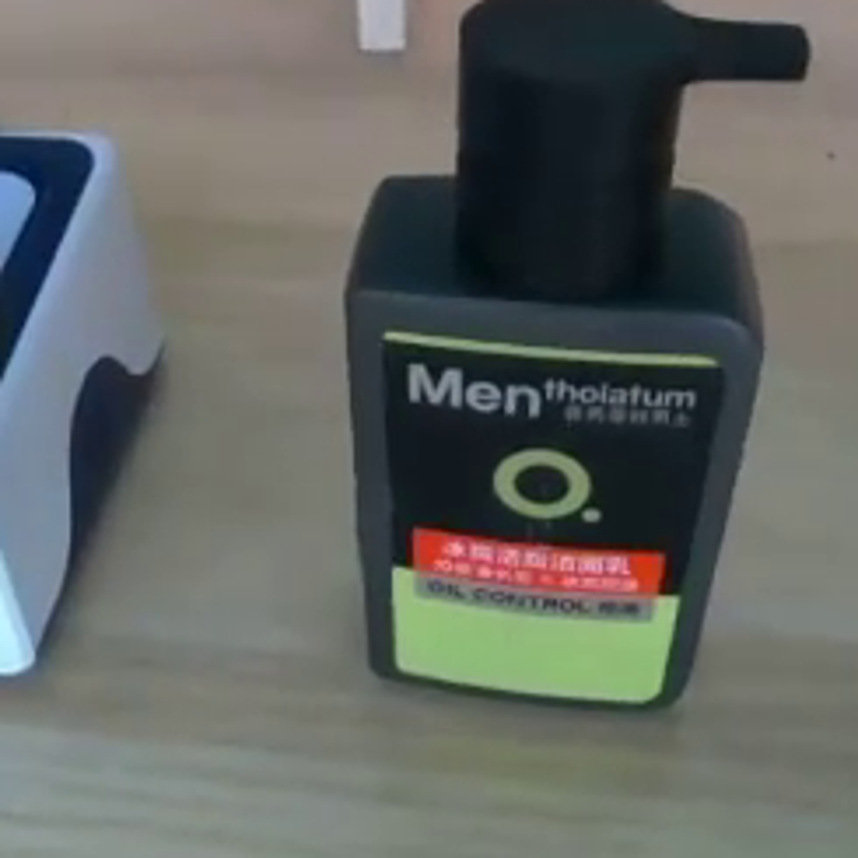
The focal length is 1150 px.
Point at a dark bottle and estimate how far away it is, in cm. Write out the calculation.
Pixel: (555, 295)
Edges: (347, 309), (759, 373)
Size in pixels = √((759 - 347)² + (373 - 309)²) = 417 px
Physical size ≈ 6.0 cm
Depth = focal length · physical size / size in pixels = 1150 · 6.0 / 417 = 16.5 cm
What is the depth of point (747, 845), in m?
0.20
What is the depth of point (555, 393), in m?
0.17
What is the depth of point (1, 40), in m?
0.46
